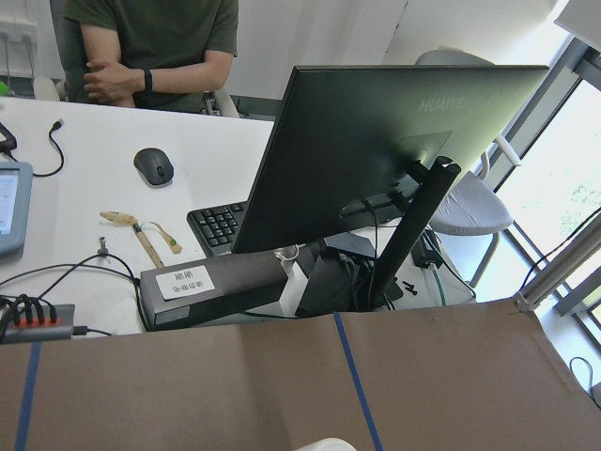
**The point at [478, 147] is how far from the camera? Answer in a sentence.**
From where the picture was taken, the point at [478, 147] is about 80.0 centimeters away.

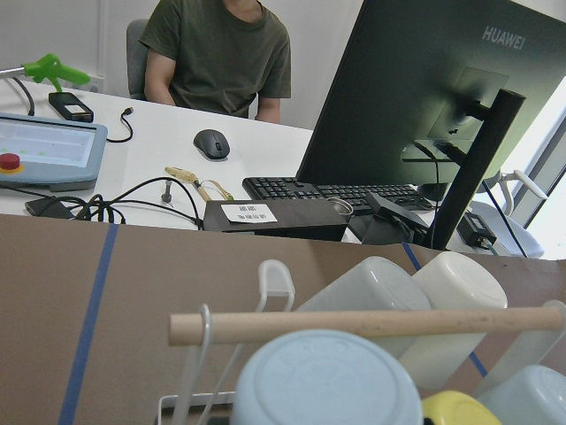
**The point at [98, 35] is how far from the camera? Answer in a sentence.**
From where the picture was taken, the point at [98, 35] is about 204.5 centimeters away.

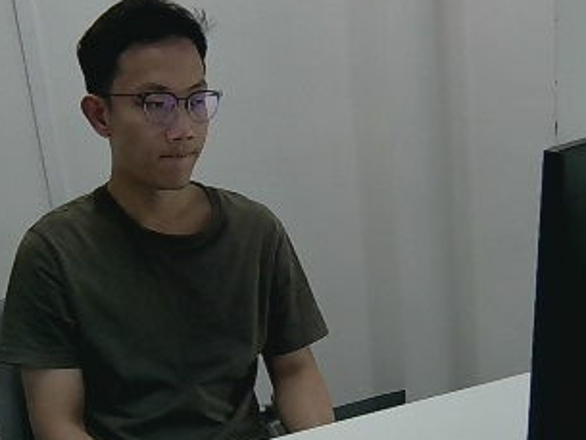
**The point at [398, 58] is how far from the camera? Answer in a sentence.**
From where the picture was taken, the point at [398, 58] is about 209.2 centimeters away.

